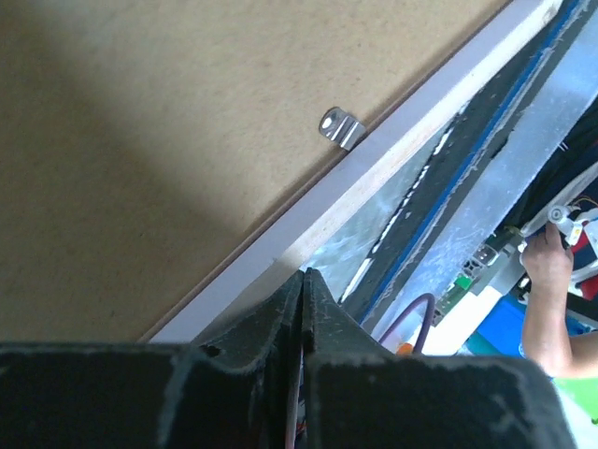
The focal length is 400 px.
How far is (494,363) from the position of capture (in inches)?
1.27

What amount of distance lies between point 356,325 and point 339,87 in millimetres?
59

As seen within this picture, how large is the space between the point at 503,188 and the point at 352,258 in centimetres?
30.5

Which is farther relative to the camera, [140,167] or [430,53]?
[430,53]

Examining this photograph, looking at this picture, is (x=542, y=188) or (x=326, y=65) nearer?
(x=326, y=65)

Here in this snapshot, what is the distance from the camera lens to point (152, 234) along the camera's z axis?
87 millimetres

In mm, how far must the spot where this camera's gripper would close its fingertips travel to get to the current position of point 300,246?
37

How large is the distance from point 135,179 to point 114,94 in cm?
1.7

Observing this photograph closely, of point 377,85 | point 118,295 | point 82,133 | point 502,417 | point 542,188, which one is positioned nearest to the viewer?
point 502,417

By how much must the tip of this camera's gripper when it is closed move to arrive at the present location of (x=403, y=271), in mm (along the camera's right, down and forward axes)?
(77, 17, 152)

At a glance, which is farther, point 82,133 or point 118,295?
point 118,295

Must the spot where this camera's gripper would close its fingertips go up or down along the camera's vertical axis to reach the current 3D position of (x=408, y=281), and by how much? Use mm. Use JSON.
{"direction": "down", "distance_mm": 32}

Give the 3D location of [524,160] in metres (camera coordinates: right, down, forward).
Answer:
(0.254, -0.072, 0.439)

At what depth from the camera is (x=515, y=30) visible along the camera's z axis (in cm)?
12.8

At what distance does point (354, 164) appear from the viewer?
0.12 meters

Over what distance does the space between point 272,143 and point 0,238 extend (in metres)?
0.06

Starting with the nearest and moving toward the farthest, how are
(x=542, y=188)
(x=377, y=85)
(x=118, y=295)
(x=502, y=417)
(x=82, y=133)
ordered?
(x=502, y=417) → (x=82, y=133) → (x=118, y=295) → (x=377, y=85) → (x=542, y=188)

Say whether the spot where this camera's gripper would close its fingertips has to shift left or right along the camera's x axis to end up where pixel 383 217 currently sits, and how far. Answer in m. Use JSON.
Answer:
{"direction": "right", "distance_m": 0.043}

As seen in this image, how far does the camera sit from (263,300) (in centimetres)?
11.6

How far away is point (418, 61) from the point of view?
0.12m

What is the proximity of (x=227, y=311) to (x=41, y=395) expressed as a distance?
2.91 inches

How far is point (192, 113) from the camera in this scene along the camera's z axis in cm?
7.7

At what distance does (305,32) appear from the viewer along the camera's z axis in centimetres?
8.4

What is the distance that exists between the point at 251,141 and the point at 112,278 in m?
0.04

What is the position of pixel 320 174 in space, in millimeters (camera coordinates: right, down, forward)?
(6, -15, 118)

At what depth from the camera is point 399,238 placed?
9.98 inches

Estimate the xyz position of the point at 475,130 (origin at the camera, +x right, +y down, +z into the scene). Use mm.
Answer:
(101, -53, 224)
